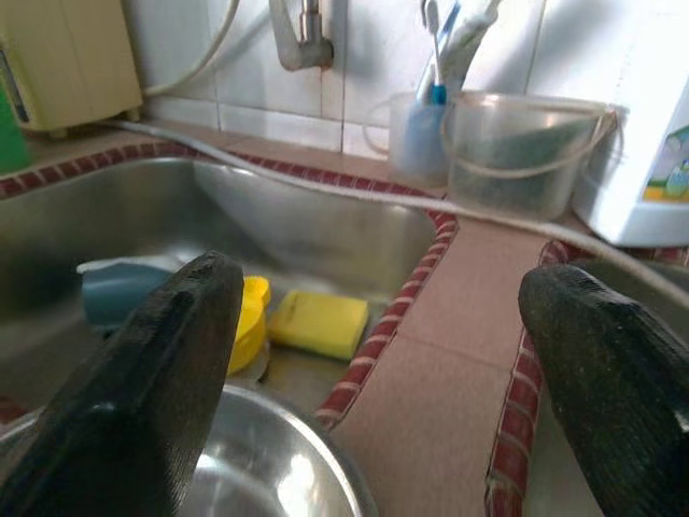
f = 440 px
Please tell me the depth of the spot at <65, 69> as seen from the camera. Answer in millimeters. Just the number.
488

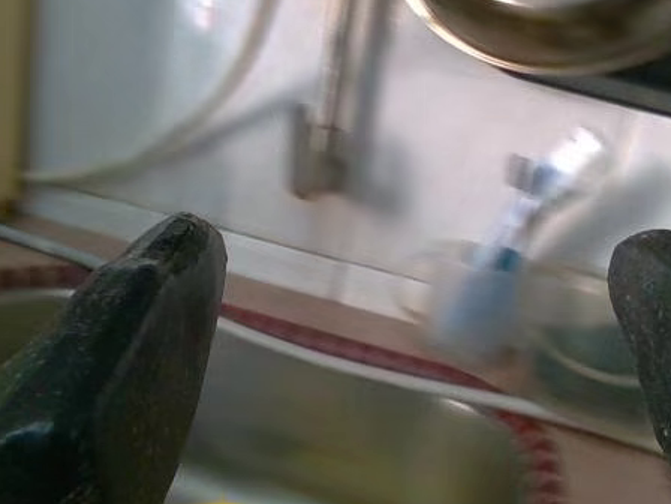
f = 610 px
Please tell me the depth of the spot at <277, 132> as seen from the camera. Answer in millimeters. Just the number.
493

